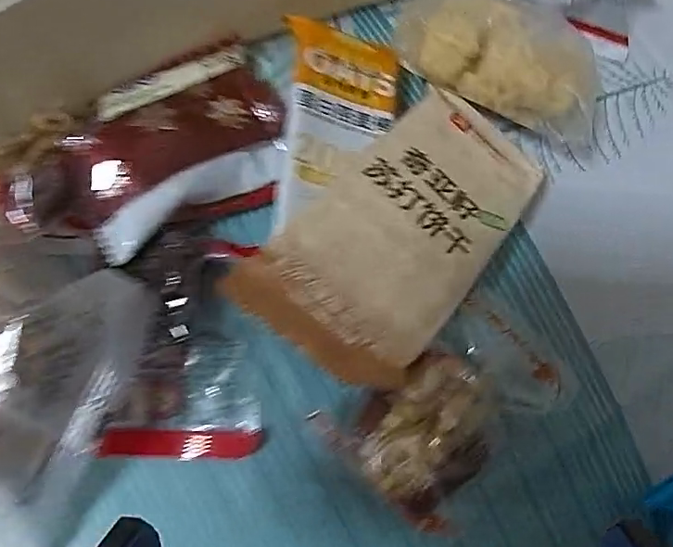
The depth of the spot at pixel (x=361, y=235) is 0.188 meters.
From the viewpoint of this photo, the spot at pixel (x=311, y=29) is 0.221 meters away.
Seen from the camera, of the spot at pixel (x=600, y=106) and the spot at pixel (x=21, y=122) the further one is the spot at pixel (x=600, y=106).
